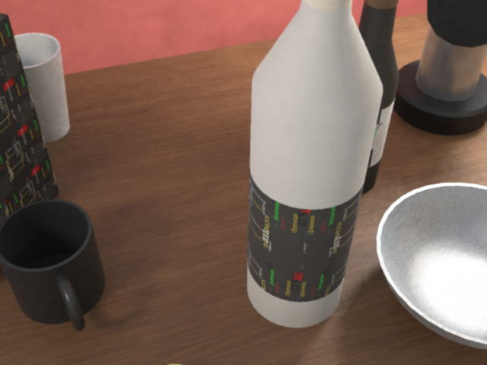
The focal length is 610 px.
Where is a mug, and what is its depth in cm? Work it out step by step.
Location: (49, 245)
Edge pixels: (35, 201), (65, 321)
Size in pixels = sqrt((65 - 35)**2 + (321 - 201)**2) = 124 px
Real size ~ 11.0 cm
Distance = focal length * real size / size in pixels = 610 * 11.0 / 124 = 54.1 cm
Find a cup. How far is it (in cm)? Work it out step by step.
Location: (45, 82)
Edge pixels: (35, 33), (64, 135)
Size in pixels = sqrt((64 - 35)**2 + (135 - 33)**2) = 106 px
Real size ~ 12.1 cm
Distance = focal length * real size / size in pixels = 610 * 12.1 / 106 = 69.6 cm
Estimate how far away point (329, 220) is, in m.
0.447
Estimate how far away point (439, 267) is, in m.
0.589
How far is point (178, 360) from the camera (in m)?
0.520
